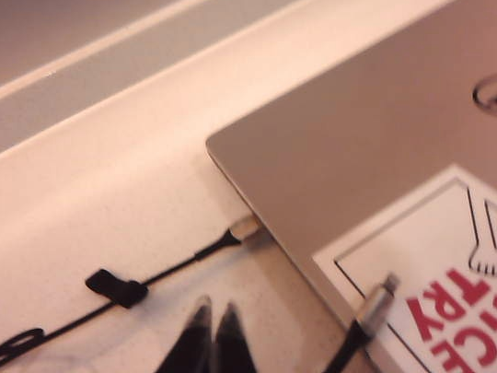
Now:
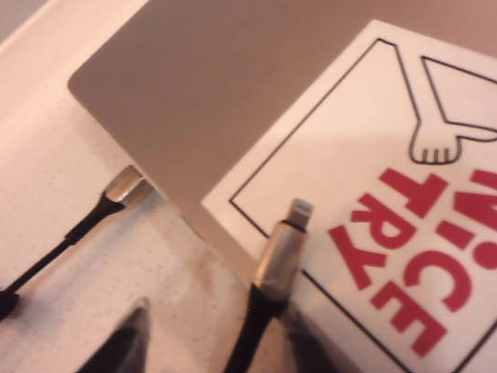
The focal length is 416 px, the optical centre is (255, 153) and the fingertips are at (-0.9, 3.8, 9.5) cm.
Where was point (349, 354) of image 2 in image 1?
out of view
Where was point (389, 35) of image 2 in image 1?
[464, 177]
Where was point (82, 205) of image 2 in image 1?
[198, 233]
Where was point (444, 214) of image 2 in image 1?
[486, 307]
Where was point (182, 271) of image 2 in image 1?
[279, 302]
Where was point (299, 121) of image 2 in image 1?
[391, 220]
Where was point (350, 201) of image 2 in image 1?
[423, 283]
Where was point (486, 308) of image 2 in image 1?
out of view
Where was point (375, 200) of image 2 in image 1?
[441, 287]
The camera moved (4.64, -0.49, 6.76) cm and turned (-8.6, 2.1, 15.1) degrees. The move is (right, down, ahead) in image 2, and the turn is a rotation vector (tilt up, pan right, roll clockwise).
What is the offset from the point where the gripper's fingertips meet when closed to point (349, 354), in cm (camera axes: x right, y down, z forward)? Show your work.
In image 1: out of view, so can't triangulate
Estimated depth ~ 9.8 cm
Right of the camera = (x - centre x) * depth / focal length = (349 - 255) * 9.8 / 416 = 2.2 cm
Down from the camera = (y - centre y) * depth / focal length = (354 - 153) * 9.8 / 416 = 4.7 cm
Offset = (right, down, depth) - fingertips = (2.2, 4.7, 9.8) - (-0.9, 3.8, 9.5) = (3.1, 0.9, 0.3) cm
Would the fingertips close on that exact spot? maybe
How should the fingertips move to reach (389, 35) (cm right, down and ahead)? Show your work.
In image 1: (464, 177)
Lens distortion: small
With the camera's turn undone = (464, 177) rotated by (8.6, -2.1, -15.1) degrees = (439, 62)
Shift in x = 439 - 389 = 50 px
Pixels from centre = 439 - 255 = 184 px
Depth = (focal length * move right - pixels from centre * move ahead) / shift = (416 * 4.64 - 184 * 6.76) / 50 = (1930.24 - 1243.84) / 50 = 686.4 / 50 = 13.7 cm
Right of the camera = (x - centre x) * depth / focal length = (389 - 255) * 13.7 / 416 = 4.4 cm
Down from the camera = (y - centre y) * depth / focal length = (35 - 153) * 13.7 / 416 = -3.9 cm
Offset = (right, down, depth) - fingertips = (4.4, -3.9, 13.7) - (-0.9, 3.8, 9.5) = (5.3, -7.7, 4.2) cm
Would the fingertips close on that exact spot? no
